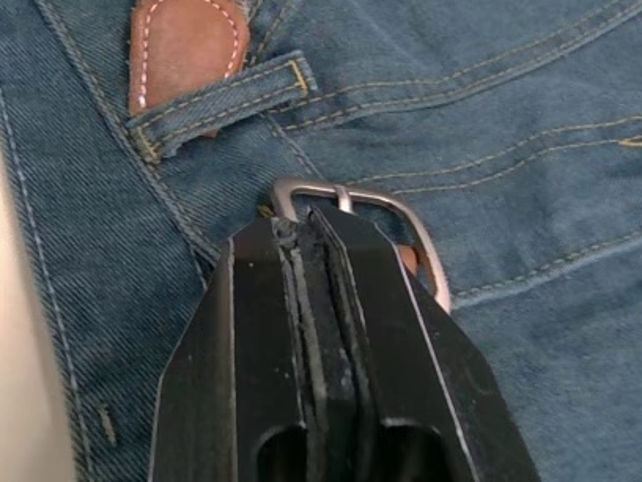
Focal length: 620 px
**Question:** depth of point (450, 129) relative to point (115, 33), how much more
(Unit: centimeters)
**Answer:** 3.7

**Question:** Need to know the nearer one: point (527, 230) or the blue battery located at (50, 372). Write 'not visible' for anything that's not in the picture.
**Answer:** not visible

**Question:** Where in the image can you see the buckle? Write 'not visible' for anything that's not in the picture.
**Answer:** (392, 203)

**Question:** Could you estimate how far point (562, 352) is from the camera (centimeters)?
**Answer:** 17.0

